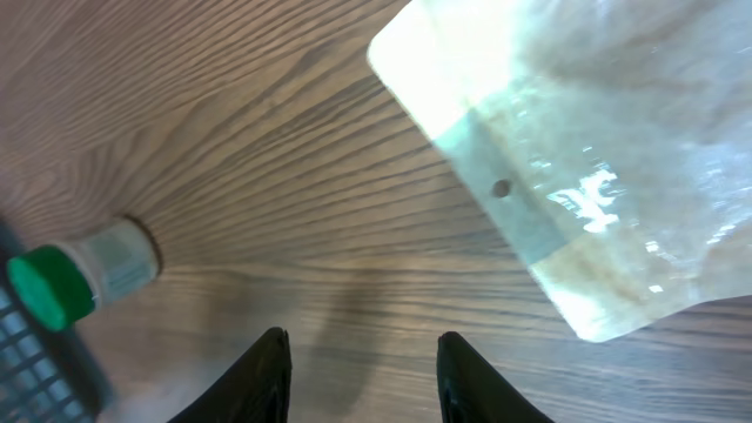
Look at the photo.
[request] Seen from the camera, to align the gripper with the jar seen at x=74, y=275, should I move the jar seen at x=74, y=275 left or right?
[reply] right
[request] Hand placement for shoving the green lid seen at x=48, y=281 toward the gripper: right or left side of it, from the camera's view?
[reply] left
